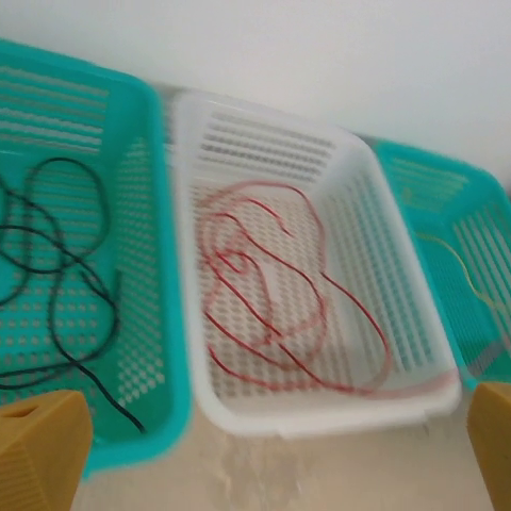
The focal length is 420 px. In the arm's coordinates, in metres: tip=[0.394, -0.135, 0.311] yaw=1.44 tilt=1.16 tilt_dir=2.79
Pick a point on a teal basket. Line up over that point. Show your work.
Teal basket: pixel (28, 105)
Going straight down, the gripper lands: below the picture
Offset right in the picture: about -0.153 m
Offset up in the picture: about 0.321 m
Picture right, in the arm's axes = (cos(yaw), sin(yaw)) = (cos(1.44), sin(1.44)) = (0.130, 0.991)
Picture up, in the arm's axes = (-sin(yaw), cos(yaw)) = (-0.991, 0.130)
Move = offset right * picture right + offset up * picture up = -0.153 * (0.130, 0.991) + 0.321 * (-0.991, 0.130) = (-0.338, -0.110) m
Goal = tip + move = (0.394, -0.135) + (-0.338, -0.110) = (0.056, -0.245) m
Length of the move = sqrt((-0.338)^2 + (-0.110)^2) = 0.355 m
Lined up before the move (within 0.02 m)? 0.355 >= 0.02, so no
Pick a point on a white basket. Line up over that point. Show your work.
White basket: pixel (229, 143)
Going straight down, the gripper lands: below the picture
Offset right in the picture: about 0.049 m
Offset up in the picture: about 0.373 m
Picture right, in the arm's axes = (cos(yaw), sin(yaw)) = (cos(1.44), sin(1.44)) = (0.130, 0.991)
Picture up, in the arm's axes = (-sin(yaw), cos(yaw)) = (-0.991, 0.130)
Move = offset right * picture right + offset up * picture up = 0.049 * (0.130, 0.991) + 0.373 * (-0.991, 0.130) = (-0.363, 0.097) m
Goal = tip + move = (0.394, -0.135) + (-0.363, 0.097) = (0.031, -0.038) m
Length of the move = sqrt((-0.363)^2 + 0.097^2) = 0.376 m
Lined up before the move (within 0.02 m)? 0.376 >= 0.02, so no
